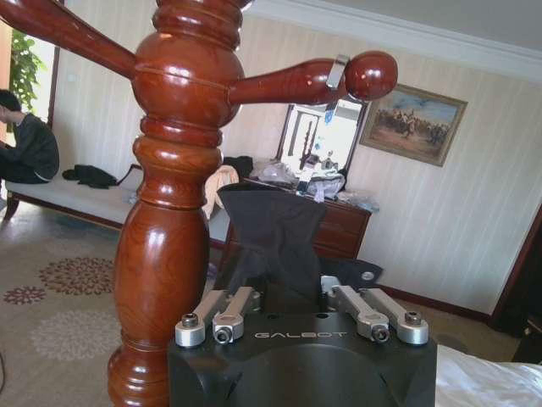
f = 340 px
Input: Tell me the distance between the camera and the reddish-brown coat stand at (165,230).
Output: 26 centimeters.
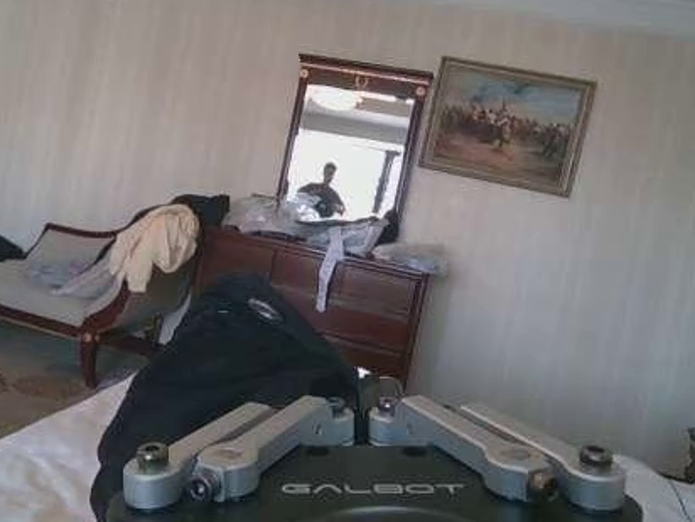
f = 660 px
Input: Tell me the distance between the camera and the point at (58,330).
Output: 327 centimeters.
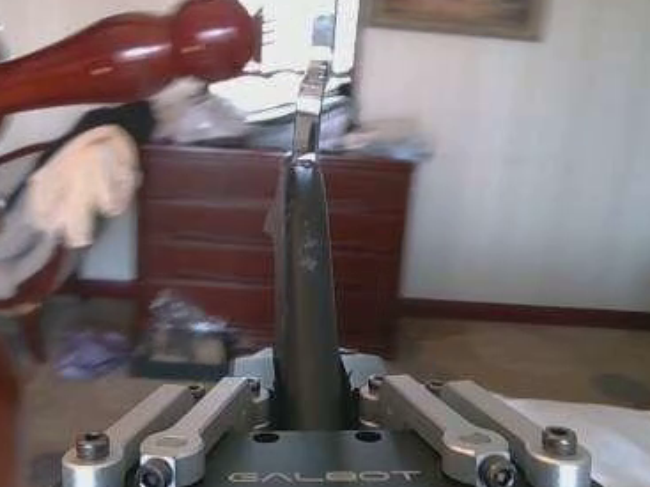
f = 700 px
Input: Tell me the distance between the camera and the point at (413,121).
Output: 337 centimeters.
